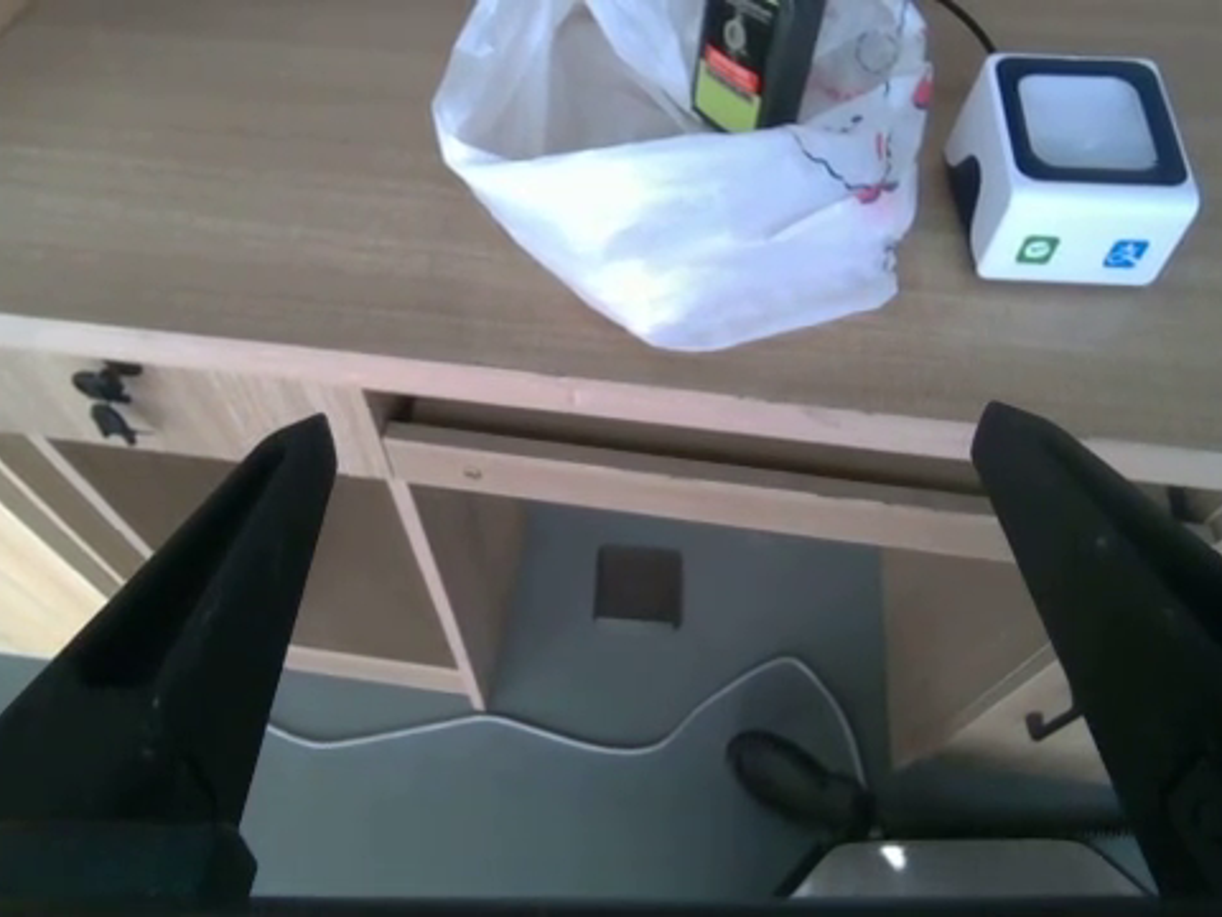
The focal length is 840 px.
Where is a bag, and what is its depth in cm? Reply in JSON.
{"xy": [716, 233], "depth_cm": 38.1}
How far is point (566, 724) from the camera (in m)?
1.033
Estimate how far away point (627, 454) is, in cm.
51.6
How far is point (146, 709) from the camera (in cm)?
7.9
